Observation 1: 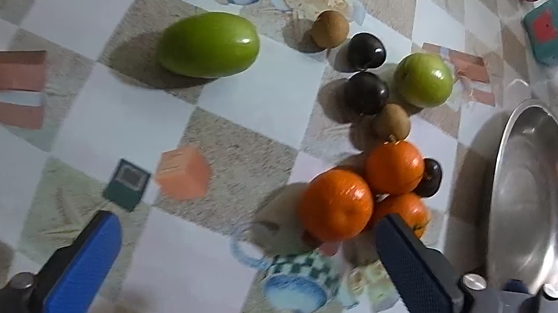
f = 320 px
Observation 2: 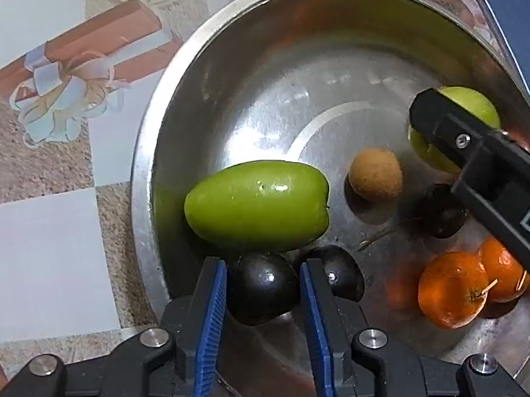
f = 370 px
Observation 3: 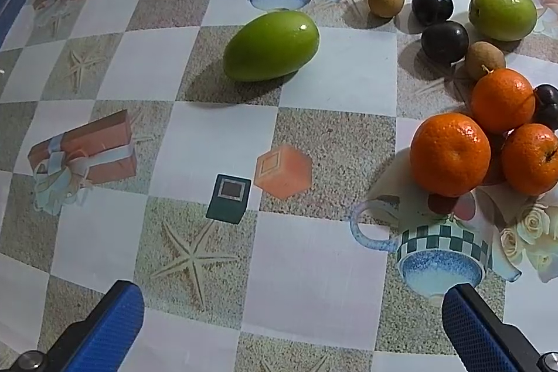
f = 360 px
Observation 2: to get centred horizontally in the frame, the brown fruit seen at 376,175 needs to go left.
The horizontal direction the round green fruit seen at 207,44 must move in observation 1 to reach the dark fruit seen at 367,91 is right.
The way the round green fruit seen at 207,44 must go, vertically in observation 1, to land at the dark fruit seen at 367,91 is down.
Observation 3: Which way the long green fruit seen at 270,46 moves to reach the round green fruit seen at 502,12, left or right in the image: right.
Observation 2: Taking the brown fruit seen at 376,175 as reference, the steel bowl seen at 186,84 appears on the left side in the photo.
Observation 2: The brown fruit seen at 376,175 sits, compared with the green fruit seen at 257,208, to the right in the photo.
